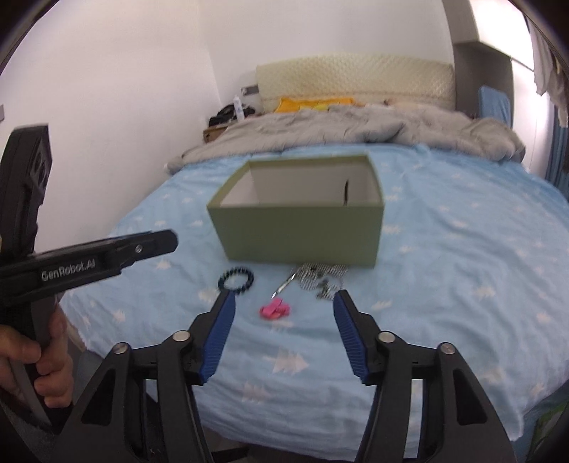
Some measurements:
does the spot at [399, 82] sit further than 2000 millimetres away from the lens no
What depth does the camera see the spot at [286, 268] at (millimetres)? 324 millimetres
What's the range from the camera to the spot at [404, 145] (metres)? 0.634 metres
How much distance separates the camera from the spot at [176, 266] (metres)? 0.364 metres
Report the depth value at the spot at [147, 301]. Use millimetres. 305 millimetres
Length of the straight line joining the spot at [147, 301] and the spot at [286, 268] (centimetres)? 24.0 centimetres
